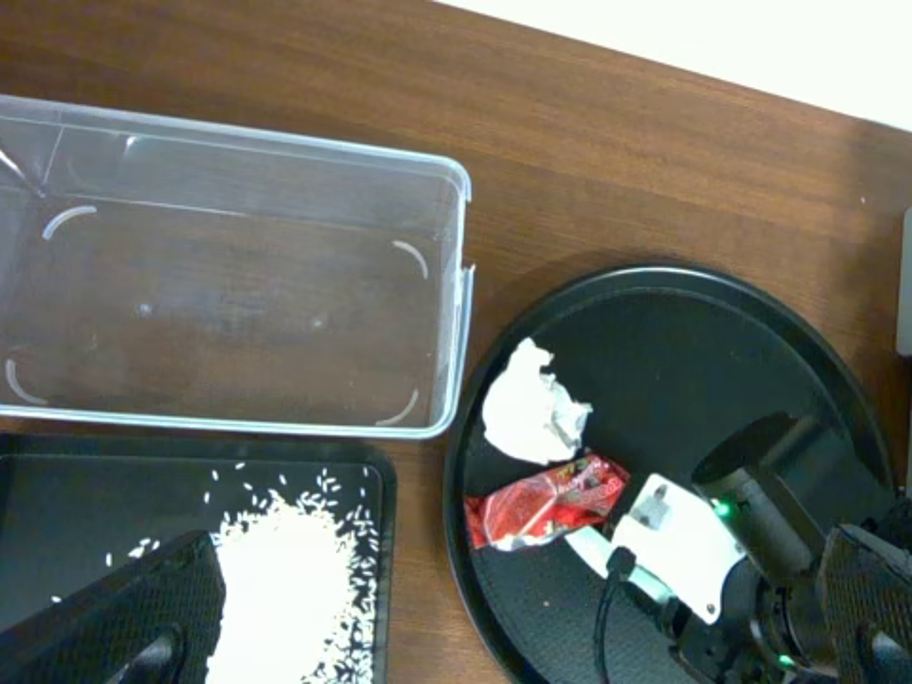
How far off are the gripper fingertips from the shallow black tray at pixel (37, 504) (centimeters)?
=> about 43.4 cm
Where does the round black tray at pixel (686, 354) sit, left or right, with respect to the gripper?
=> right
How much distance separates the camera from the round black tray at pixel (686, 354) (centimeters)?
=> about 51.5 cm
